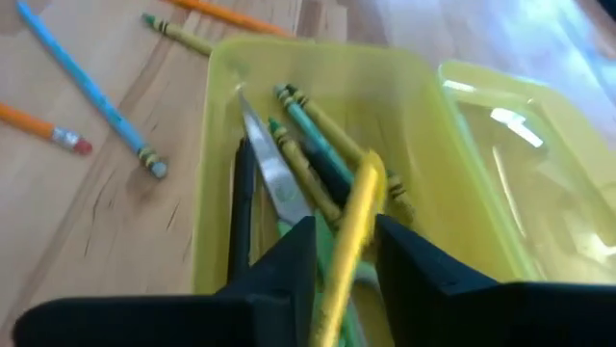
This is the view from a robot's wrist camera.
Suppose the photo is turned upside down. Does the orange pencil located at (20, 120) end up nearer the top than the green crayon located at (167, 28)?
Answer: yes
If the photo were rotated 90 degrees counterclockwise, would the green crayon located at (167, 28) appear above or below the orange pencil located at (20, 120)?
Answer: above
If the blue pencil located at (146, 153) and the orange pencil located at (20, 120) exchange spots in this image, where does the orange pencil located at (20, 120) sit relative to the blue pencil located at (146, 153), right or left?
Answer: right
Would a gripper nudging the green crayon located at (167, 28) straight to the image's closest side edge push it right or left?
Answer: left
